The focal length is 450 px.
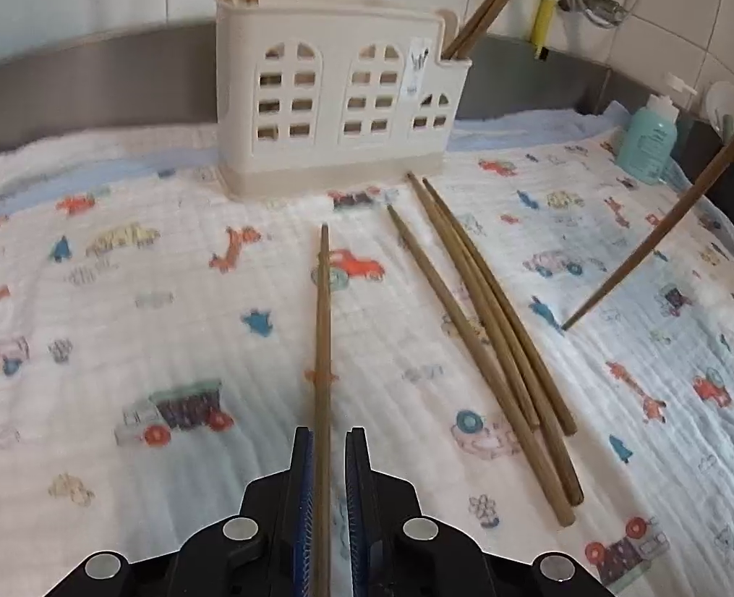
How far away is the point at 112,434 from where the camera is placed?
167 millimetres

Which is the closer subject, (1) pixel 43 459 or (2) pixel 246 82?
(1) pixel 43 459

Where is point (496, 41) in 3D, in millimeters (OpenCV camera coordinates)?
(161, -311, 460)

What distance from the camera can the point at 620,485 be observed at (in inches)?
7.43

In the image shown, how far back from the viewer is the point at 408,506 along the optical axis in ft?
0.279

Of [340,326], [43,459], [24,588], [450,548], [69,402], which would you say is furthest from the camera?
[340,326]

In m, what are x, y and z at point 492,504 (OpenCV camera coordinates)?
(0.057, 0.089, 0.176)

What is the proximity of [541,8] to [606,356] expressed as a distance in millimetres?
477

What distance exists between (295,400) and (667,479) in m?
0.210

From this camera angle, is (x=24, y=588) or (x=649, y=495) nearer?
(x=24, y=588)

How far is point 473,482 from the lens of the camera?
182mm

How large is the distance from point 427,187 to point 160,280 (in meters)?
0.221

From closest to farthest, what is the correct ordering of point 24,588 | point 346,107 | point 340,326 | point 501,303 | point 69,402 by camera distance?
point 24,588
point 69,402
point 340,326
point 501,303
point 346,107

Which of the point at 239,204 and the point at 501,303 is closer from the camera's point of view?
the point at 501,303

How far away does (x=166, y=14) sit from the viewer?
0.306 metres

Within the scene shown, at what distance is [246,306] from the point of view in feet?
0.772

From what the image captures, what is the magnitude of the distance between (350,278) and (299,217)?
0.222ft

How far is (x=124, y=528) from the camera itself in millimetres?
139

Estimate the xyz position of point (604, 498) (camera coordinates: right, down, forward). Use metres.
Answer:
(0.120, 0.096, 0.182)

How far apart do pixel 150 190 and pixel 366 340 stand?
8.06 inches

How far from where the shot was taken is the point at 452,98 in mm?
336

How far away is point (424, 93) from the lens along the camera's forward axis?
1.029 feet

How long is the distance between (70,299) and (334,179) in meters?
0.205
